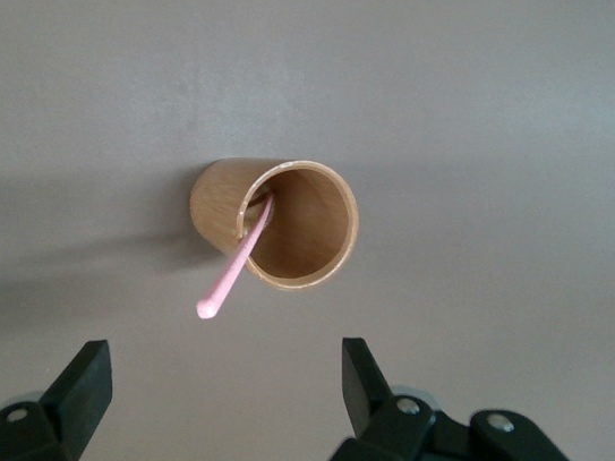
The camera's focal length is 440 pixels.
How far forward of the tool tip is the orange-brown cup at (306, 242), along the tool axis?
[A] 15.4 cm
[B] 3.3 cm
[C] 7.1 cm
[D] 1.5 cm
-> [A] 15.4 cm
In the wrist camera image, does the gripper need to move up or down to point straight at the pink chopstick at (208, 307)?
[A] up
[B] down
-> [A] up
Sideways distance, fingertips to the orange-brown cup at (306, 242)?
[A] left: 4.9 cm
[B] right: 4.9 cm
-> [B] right: 4.9 cm
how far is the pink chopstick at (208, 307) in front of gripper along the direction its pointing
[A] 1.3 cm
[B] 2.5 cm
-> [A] 1.3 cm
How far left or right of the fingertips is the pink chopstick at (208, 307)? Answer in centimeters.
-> Left: 0.8 cm
